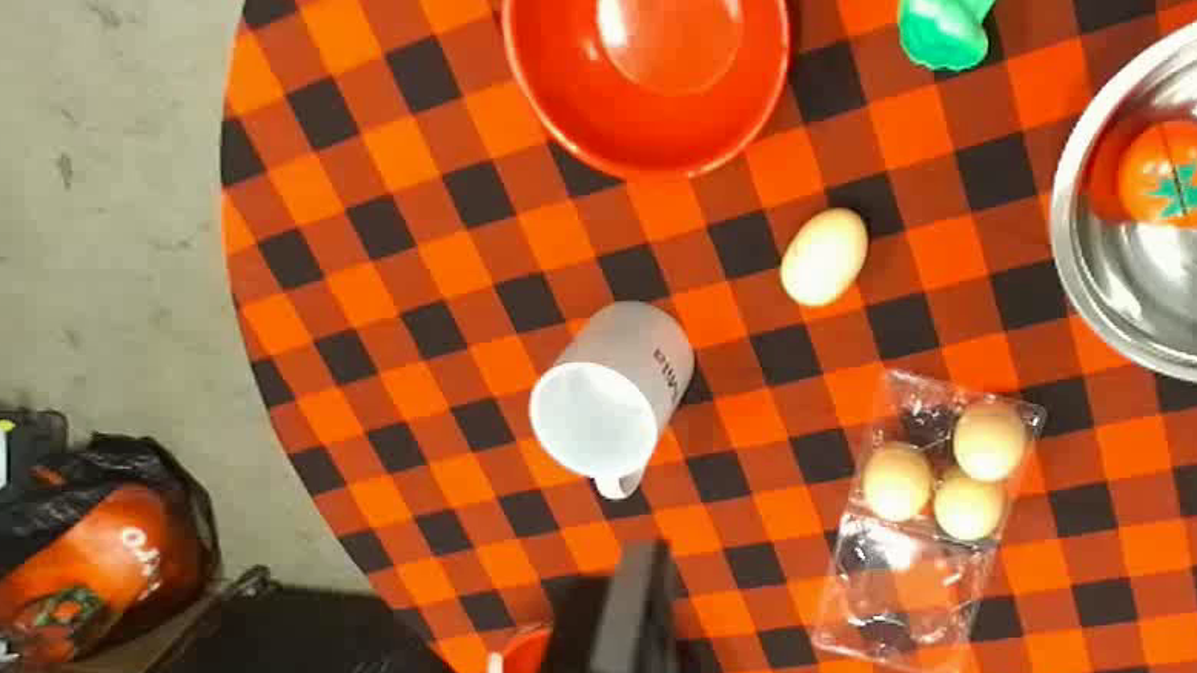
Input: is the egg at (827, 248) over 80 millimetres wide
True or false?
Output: false
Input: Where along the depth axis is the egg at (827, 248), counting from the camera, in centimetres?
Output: 65.9
